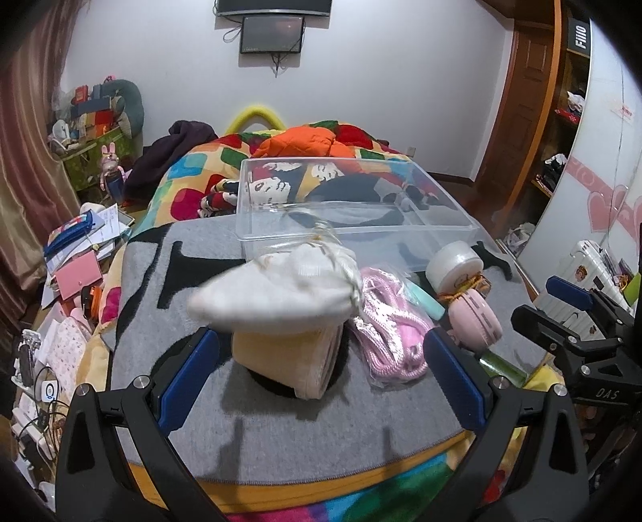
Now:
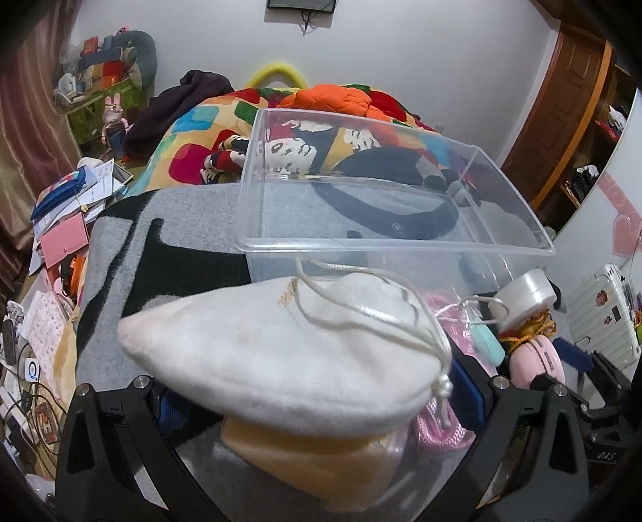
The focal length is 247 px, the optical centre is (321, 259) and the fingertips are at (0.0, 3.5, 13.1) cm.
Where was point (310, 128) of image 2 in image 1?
[284, 168]
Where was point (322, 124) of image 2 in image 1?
[293, 164]
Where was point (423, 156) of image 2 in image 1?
[383, 178]
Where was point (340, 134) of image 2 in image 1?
[308, 170]
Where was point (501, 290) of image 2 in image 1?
[431, 260]
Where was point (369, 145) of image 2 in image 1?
[333, 175]
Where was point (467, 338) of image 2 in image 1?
[402, 297]
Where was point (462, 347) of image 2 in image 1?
[398, 305]
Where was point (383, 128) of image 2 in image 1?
[345, 161]
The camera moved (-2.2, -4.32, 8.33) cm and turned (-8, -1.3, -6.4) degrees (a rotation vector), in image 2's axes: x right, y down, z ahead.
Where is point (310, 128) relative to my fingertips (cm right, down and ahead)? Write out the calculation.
Match in image 1: (284, 168)
Lens distortion: too large to triangulate
Estimated depth ≈ 20.4 cm
Right of the camera ≈ -1.0 cm
Down from the camera ≈ -12.0 cm
From the fingertips = (right, down, depth) - fingertips = (-1.0, -12.0, 20.4) - (0.0, 3.5, 13.1) = (-1.0, -15.5, 7.3) cm
Is that point where the fingertips would close? no
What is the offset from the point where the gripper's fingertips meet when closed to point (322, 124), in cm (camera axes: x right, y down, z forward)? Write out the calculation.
Match in image 1: (293, 164)
Lens distortion: too large to triangulate
Estimated depth ≈ 20.2 cm
Right of the camera ≈ 0.1 cm
Down from the camera ≈ -12.3 cm
From the fingertips = (right, down, depth) - fingertips = (0.1, -12.3, 20.2) - (0.0, 3.5, 13.1) = (0.1, -15.8, 7.1) cm
Is that point where the fingertips would close? no
